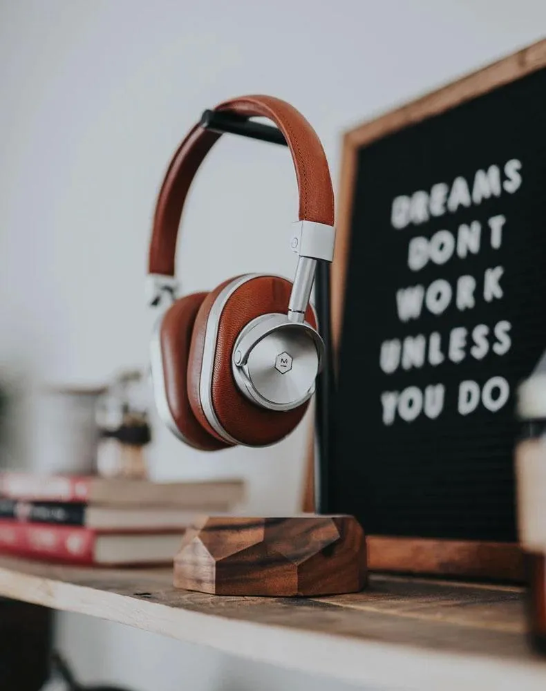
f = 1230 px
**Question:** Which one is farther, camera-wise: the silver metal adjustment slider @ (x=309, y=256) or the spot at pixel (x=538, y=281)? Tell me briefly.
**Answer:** The spot at pixel (x=538, y=281) is further.

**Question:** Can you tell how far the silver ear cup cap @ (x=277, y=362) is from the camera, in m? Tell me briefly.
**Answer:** It's 0.663 m away.

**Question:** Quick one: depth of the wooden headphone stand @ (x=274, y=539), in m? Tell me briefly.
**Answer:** 0.679 m, roughly.

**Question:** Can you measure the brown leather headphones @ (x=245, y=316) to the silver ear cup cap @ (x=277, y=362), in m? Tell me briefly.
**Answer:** Around 0.031 m, point to point.

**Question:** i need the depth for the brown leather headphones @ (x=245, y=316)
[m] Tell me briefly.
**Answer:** Roughly 0.671 m.

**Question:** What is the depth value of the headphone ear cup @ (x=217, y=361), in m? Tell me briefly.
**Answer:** Somewhere near 0.662 m.

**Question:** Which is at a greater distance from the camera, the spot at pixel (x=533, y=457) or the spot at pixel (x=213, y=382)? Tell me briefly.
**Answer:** The spot at pixel (x=213, y=382) lies farther out.

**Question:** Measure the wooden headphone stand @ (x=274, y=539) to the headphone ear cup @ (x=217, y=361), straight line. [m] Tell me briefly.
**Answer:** It's about 0.104 m.

